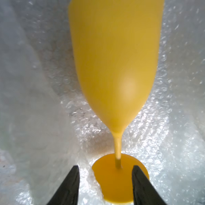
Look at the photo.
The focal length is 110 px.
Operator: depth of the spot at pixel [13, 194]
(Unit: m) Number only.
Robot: 0.147
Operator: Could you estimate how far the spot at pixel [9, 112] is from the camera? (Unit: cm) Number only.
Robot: 13.0
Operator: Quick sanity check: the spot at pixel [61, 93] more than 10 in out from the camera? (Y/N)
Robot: N
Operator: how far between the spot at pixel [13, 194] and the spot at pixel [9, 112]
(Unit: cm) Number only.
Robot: 10.1
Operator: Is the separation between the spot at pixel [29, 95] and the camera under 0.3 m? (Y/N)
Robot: Y
